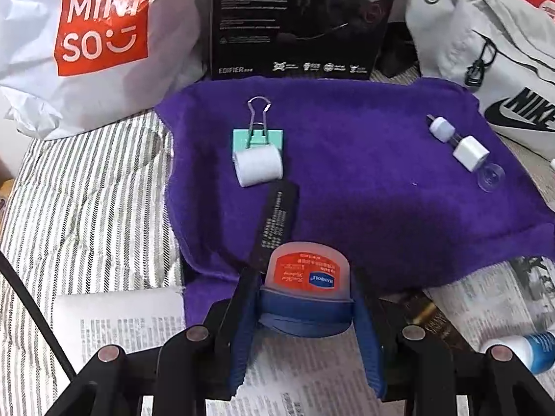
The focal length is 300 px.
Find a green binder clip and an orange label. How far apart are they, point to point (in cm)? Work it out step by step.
Green binder clip: pixel (244, 139), depth ≈ 24.2 cm
Orange label: pixel (304, 271), depth ≈ 11.3 cm
Difference in the image plane ≈ 9.1 cm
Depth difference = 24.2 − 11.3 = 12.9 cm
Distance = √(difference in the image plane² + depth difference²) = √(9.1² + 12.9²) = 15.8 cm
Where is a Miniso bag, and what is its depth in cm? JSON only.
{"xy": [97, 17], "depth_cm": 16.0}
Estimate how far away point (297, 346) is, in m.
0.170
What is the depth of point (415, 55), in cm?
41.1
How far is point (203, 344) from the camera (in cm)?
7.2
